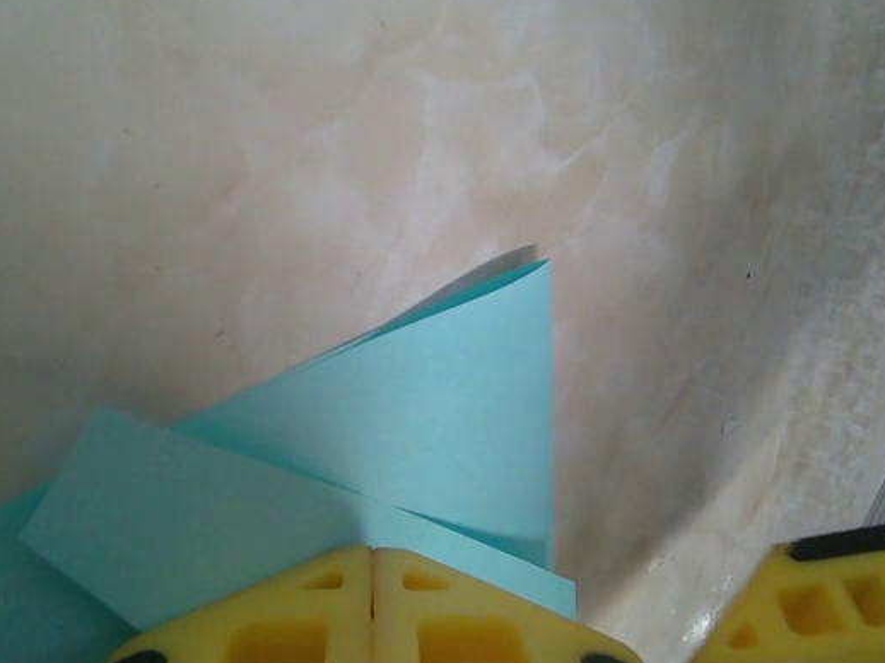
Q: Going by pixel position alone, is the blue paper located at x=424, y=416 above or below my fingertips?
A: above
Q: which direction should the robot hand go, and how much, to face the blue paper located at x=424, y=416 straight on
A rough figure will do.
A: right: 1 cm / up: 2 cm
